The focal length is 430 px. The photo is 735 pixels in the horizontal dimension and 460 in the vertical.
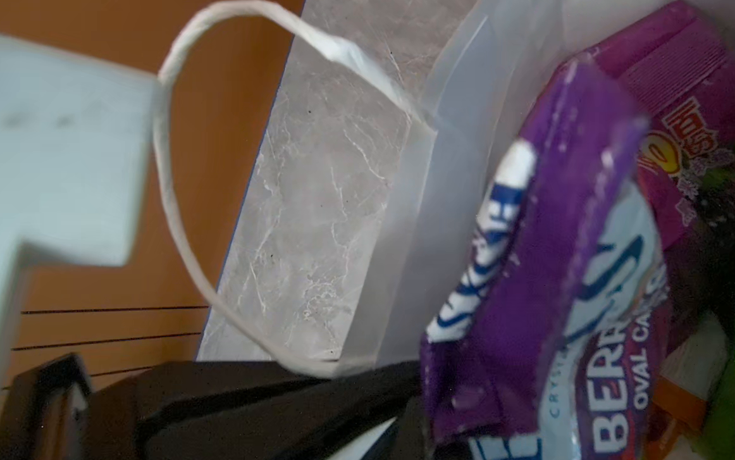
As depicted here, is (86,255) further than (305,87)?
No

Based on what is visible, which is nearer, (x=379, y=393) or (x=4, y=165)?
(x=4, y=165)

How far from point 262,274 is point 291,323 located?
73 millimetres

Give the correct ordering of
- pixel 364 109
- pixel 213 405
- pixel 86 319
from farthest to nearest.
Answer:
pixel 86 319 → pixel 364 109 → pixel 213 405

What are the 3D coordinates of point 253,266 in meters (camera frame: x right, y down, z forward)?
(-0.134, 0.038, 0.559)

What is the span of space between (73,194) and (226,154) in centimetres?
53.1

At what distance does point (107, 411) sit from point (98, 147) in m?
0.064

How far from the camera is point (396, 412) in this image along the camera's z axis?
123 mm

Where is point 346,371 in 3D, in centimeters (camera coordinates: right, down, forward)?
(-0.4, 3.4, 12.1)

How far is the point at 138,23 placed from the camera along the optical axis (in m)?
0.483

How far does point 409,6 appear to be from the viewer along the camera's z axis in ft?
1.517

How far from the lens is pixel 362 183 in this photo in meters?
0.474

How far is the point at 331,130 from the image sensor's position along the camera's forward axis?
51.2 centimetres

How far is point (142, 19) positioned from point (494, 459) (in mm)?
549

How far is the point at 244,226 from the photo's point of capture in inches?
22.81

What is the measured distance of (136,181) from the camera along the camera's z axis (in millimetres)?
71

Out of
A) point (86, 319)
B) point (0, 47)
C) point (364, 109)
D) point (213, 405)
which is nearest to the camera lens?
point (0, 47)

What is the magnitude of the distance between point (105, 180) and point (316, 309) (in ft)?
1.413

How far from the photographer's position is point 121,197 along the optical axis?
7.0 centimetres

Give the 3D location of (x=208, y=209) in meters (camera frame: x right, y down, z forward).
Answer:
(-0.195, -0.029, 0.575)

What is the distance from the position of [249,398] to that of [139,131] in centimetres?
6.7

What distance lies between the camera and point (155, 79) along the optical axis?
0.230 feet
